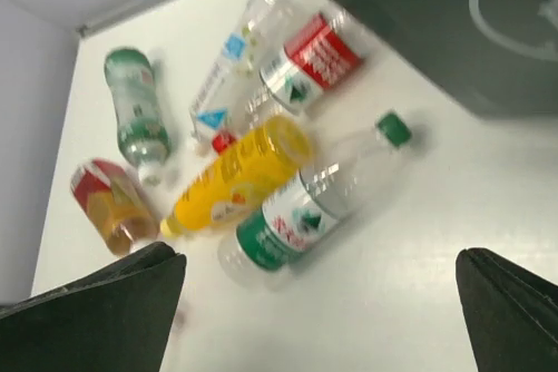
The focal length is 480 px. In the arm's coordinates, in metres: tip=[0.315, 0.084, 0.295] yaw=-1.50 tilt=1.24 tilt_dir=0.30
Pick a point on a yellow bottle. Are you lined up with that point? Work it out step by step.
Yellow bottle: pixel (262, 159)
Where the gripper would land if lowered straight down: (520, 304)
Offset right in the picture ≈ -0.211 m
Offset up in the picture ≈ 0.141 m
Picture right, in the arm's axes = (cos(yaw), sin(yaw)) = (cos(-1.50), sin(-1.50)) = (0.071, -0.997)
Picture up, in the arm's axes = (-sin(yaw), cos(yaw)) = (0.997, 0.071)
Move = offset right * picture right + offset up * picture up = -0.211 * (0.071, -0.997) + 0.141 * (0.997, 0.071) = (0.126, 0.220) m
Target = tip + move = (0.315, 0.084) + (0.126, 0.220) = (0.441, 0.304) m
Length of the move = sqrt(0.126^2 + 0.220^2) = 0.254 m
Lined up (within 0.02 m)? 0.254 >= 0.02, so no
